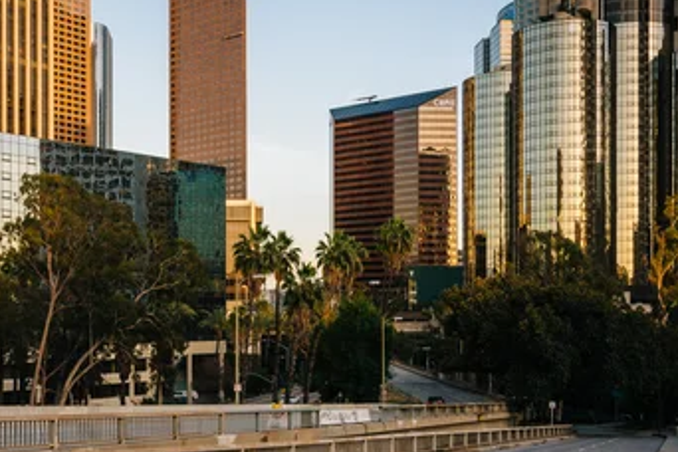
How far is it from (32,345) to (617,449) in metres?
38.5

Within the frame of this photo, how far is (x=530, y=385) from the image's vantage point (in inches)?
3204

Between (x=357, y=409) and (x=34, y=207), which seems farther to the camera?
(x=34, y=207)

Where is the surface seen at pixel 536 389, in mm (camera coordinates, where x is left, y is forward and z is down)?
(-16391, 80917, 13743)

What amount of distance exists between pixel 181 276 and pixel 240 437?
40.4m

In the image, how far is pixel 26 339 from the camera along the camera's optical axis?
64.2m

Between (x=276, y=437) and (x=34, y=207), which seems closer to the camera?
(x=276, y=437)

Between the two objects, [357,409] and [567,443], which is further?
[567,443]

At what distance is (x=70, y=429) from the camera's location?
2299 cm

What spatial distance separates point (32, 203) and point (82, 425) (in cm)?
3557

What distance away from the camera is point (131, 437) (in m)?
23.1

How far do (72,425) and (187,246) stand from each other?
4258 centimetres

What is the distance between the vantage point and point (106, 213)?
59.0 metres

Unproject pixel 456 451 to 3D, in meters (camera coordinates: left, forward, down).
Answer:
(-4.80, 39.17, 9.24)

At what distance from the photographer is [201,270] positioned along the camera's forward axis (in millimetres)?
67006

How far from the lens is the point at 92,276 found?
58.6 metres

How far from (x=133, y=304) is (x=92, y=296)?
9.01 ft

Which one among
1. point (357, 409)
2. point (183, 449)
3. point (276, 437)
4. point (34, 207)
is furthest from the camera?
point (34, 207)

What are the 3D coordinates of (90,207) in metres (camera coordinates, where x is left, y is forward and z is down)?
(15.51, 57.98, -1.19)

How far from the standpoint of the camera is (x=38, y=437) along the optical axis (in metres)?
21.4

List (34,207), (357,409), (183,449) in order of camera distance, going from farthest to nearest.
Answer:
(34,207) > (357,409) > (183,449)

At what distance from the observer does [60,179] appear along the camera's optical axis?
5701 cm

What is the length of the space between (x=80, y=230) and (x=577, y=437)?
43713 millimetres
